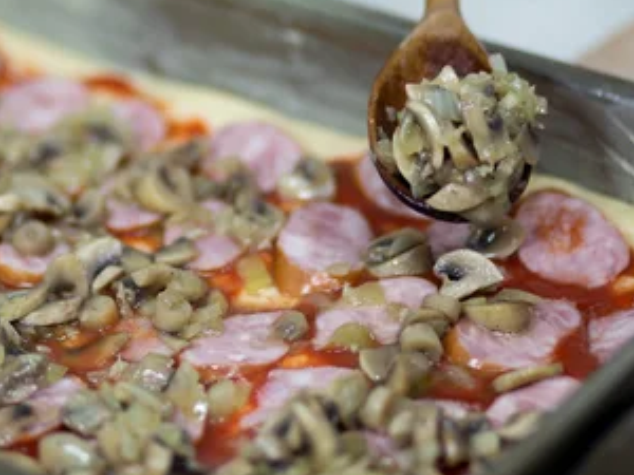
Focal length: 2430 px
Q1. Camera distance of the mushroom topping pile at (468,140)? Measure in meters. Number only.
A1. 0.873

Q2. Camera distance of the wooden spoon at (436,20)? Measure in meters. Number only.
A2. 0.915

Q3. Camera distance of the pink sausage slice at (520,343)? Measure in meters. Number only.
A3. 0.863

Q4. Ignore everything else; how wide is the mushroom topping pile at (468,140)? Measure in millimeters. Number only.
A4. 56

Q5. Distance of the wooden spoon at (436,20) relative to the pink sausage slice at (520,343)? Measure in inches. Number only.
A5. 5.1

